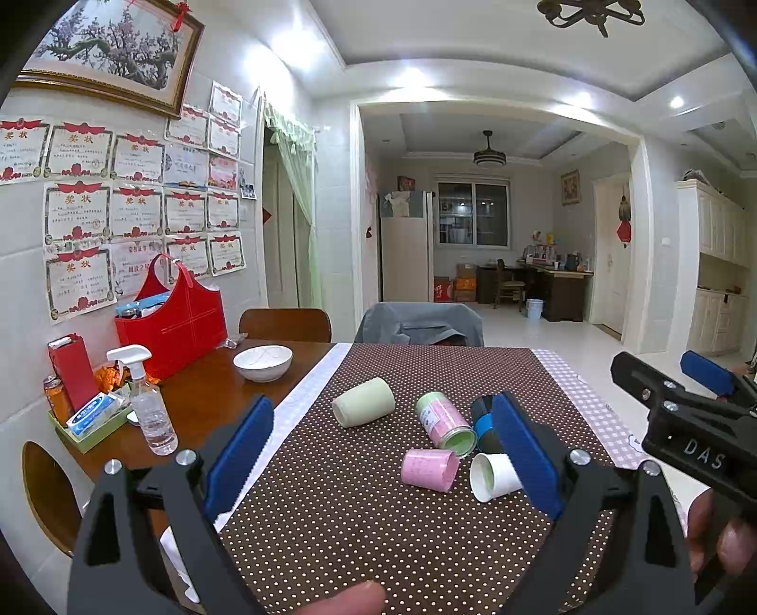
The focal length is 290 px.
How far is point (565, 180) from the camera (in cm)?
382.0
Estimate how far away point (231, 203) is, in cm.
129.0
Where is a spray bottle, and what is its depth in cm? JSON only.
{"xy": [149, 402], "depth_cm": 38.9}
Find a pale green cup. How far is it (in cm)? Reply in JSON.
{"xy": [363, 402], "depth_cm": 52.8}
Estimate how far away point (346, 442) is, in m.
0.49
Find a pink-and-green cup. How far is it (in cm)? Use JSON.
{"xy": [445, 420], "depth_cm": 44.9}
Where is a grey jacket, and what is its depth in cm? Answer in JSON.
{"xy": [419, 324], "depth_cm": 119.3}
